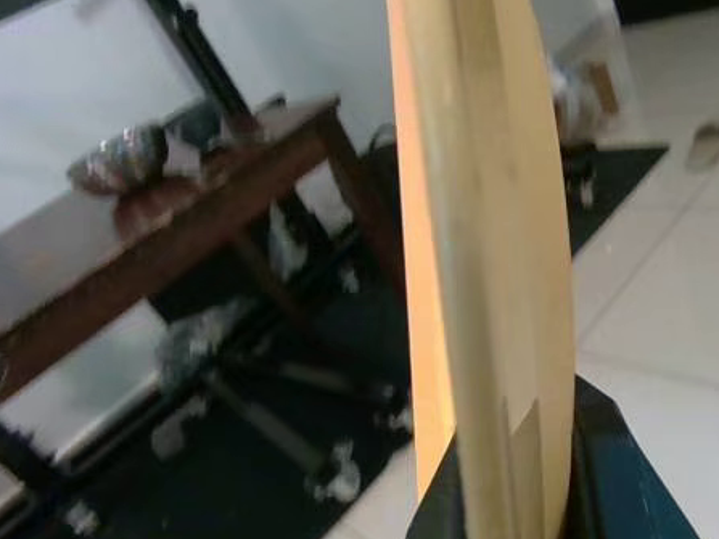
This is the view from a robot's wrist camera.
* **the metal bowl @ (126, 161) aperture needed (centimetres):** 8.4
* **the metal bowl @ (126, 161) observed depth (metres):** 0.928
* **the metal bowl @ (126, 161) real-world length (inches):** 5.6
